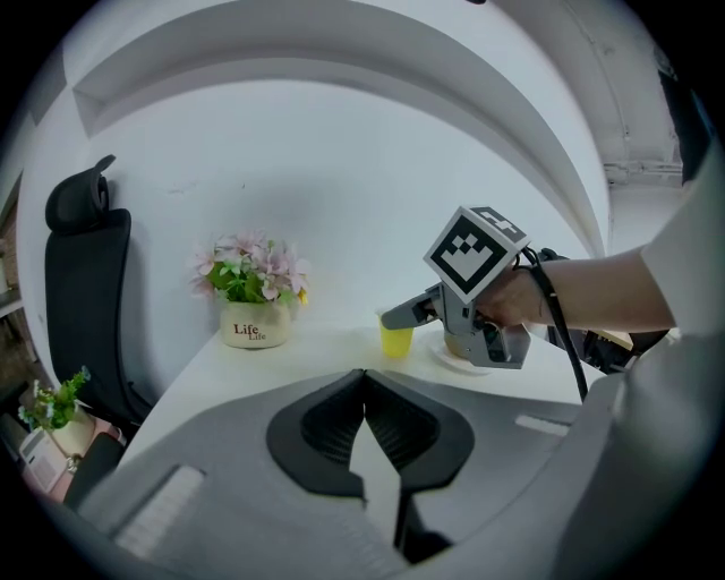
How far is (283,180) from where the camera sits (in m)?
0.298

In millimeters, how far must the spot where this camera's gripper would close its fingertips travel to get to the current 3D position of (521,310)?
163

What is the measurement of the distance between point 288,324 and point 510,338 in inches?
13.19

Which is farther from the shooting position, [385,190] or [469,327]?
[385,190]

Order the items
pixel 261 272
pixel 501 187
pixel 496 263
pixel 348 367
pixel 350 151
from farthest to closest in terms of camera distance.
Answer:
pixel 501 187, pixel 350 151, pixel 348 367, pixel 261 272, pixel 496 263

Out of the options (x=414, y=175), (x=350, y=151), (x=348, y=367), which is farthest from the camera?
(x=414, y=175)

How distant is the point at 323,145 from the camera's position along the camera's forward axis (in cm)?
29.7

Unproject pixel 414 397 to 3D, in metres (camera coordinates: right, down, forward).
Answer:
(0.024, 0.052, 0.071)

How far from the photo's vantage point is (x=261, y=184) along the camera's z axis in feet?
0.942

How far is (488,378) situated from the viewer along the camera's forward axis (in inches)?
8.75

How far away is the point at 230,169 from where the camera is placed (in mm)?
259

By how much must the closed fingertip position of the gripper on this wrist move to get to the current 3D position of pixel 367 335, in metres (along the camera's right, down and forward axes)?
(0.002, 0.044, 0.231)

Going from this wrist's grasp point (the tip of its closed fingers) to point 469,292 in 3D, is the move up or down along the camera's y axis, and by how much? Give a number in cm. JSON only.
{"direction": "up", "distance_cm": 4.9}

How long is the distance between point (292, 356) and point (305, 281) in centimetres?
12.2

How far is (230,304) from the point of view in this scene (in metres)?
0.227

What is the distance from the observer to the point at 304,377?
21.2cm

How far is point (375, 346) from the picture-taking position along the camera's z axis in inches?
12.14

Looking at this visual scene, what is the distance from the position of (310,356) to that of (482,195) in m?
0.627

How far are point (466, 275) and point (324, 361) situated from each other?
0.742 feet

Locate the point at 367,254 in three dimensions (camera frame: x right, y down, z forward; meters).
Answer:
(0.011, -0.077, 0.383)

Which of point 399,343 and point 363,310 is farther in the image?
point 363,310

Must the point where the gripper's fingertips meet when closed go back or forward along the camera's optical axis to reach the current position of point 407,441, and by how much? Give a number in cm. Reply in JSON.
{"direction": "back", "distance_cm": 4.4}

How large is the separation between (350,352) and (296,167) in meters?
0.380

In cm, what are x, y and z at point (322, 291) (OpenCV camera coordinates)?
(-9.1, 0.8, 37.7)

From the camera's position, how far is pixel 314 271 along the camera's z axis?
1.187ft

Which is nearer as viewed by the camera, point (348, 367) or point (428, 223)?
point (348, 367)

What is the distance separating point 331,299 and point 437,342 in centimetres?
24.7
